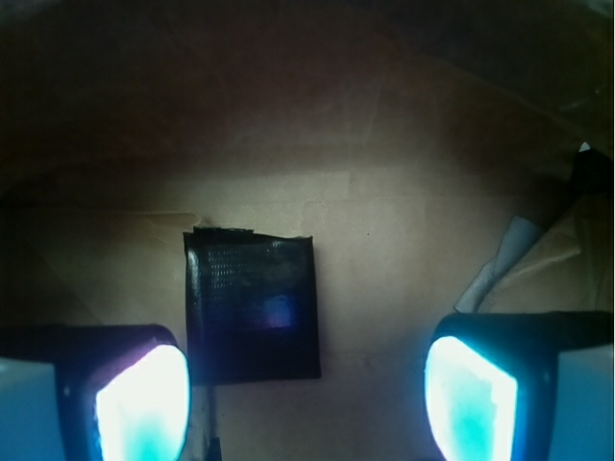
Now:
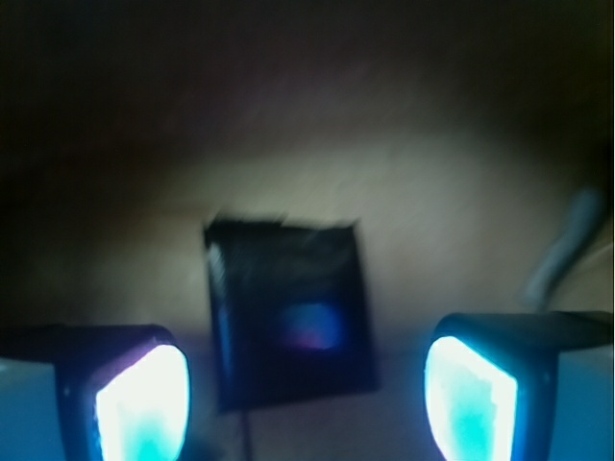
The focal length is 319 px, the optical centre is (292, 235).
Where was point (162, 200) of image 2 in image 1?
[155, 208]
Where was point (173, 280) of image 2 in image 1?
[160, 277]
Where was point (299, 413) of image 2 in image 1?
[259, 395]
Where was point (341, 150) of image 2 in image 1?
[309, 175]
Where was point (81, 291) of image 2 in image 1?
[80, 281]
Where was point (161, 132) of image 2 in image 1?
[158, 151]
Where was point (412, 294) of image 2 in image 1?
[361, 299]
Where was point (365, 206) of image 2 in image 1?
[326, 223]
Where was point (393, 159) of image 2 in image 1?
[352, 185]
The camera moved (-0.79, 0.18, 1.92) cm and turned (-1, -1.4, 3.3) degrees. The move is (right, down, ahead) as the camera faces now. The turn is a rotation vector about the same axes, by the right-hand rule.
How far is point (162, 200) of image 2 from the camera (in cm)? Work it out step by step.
Match in image 1: (155, 208)
Lens distortion: small
Without the rotation = (155, 208) rotated by (1, 1.4, -3.3) degrees = (162, 210)
Parallax in y = 210 - 200 = 10 px
Pixels from centre = 210 - 235 = -25 px
Depth = (focal length * move down - pixels from centre * move ahead) / parallax = (319 * 0.18 - (-25) * 1.92) / 10 = (57.42 - (-48)) / 10 = 105.42 / 10 = 10.5 cm
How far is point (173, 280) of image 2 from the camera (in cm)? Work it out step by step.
Match in image 1: (160, 277)
Lens distortion: small
Without the rotation = (160, 277) rotated by (1, 1.4, -3.3) degrees = (172, 278)
Parallax in y = 278 - 280 = -2 px, too small to triangulate
Depth ≈ 10.0 cm
